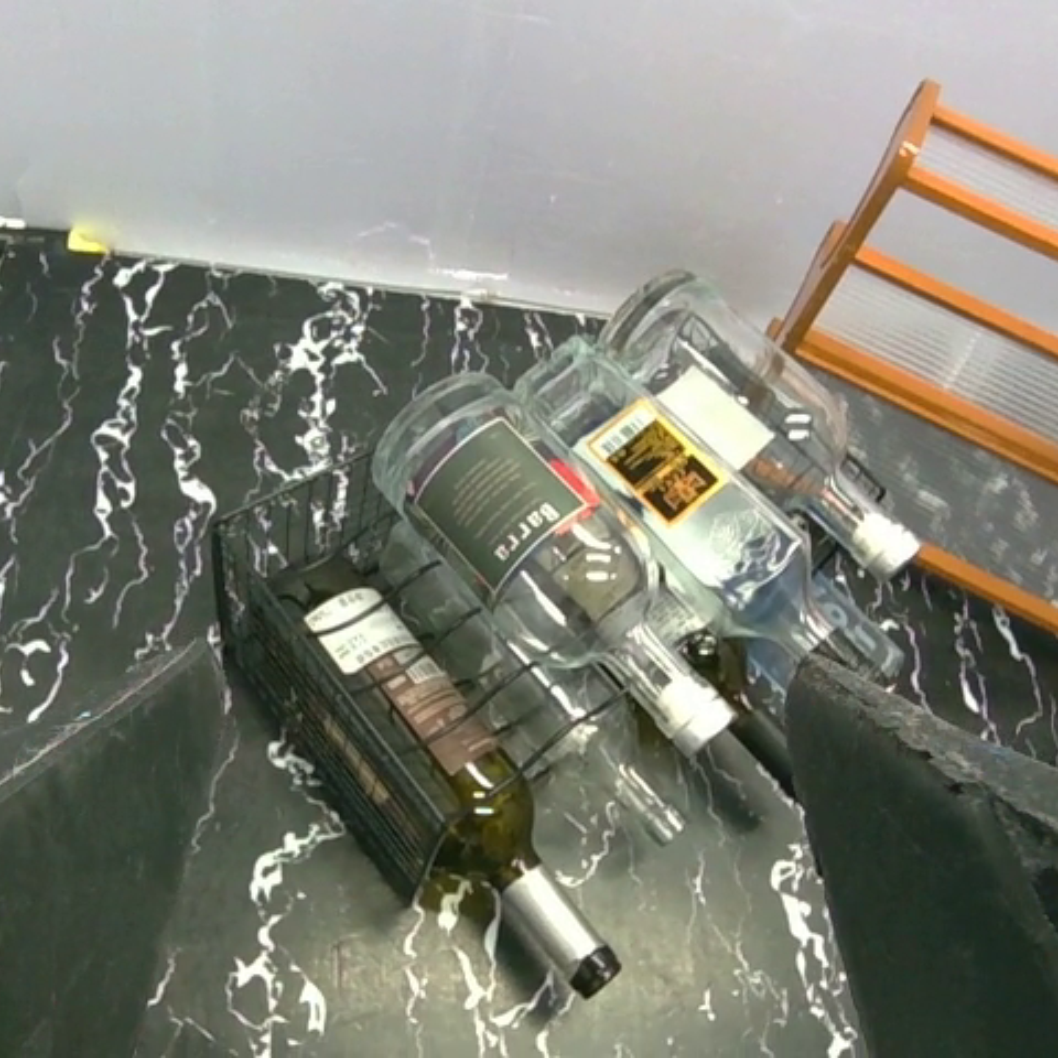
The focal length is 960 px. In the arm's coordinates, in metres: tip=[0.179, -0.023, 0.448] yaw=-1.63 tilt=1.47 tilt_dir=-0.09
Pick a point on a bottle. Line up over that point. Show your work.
Bottle: at (362, 638)
Spot straight below the gripper: (313, 1020)
Error right in the image ≈ 0.002 m
Error up in the image ≈ 0.187 m
Image right, in the arm's axes = (cos(yaw), sin(yaw)) = (cos(-1.63), sin(-1.63)) = (-0.059, -0.998)
Image up, in the arm's axes = (-sin(yaw), cos(yaw)) = (0.998, -0.059)
Move = error right × image right + error up × image up = 0.002 × (-0.059, -0.998) + 0.187 × (0.998, -0.059) = (0.187, -0.013) m
Goal = tip + move = (0.179, -0.023) + (0.187, -0.013) = (0.366, -0.036) m
Length of the move = √(0.187² + (-0.013)²) = 0.187 m
Lined up to begin with (within 0.02 m)? 0.187 ≥ 0.02, so no
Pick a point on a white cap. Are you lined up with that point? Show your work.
White cap: at (695, 715)
Spot straight below the gripper: (313, 1020)
Error right in the image ≈ 0.161 m
Error up in the image ≈ 0.121 m
Image right, in the arm's axes = (cos(yaw), sin(yaw)) = (cos(-1.63), sin(-1.63)) = (-0.059, -0.998)
Image up, in the arm's axes = (-sin(yaw), cos(yaw)) = (0.998, -0.059)
Move = error right × image right + error up × image up = 0.161 × (-0.059, -0.998) + 0.121 × (0.998, -0.059) = (0.111, -0.168) m
Goal = tip + move = (0.179, -0.023) + (0.111, -0.168) = (0.290, -0.191) m
Length of the move = √(0.111² + (-0.168)²) = 0.201 m
Lined up (within 0.02 m)? 0.201 ≥ 0.02, so no
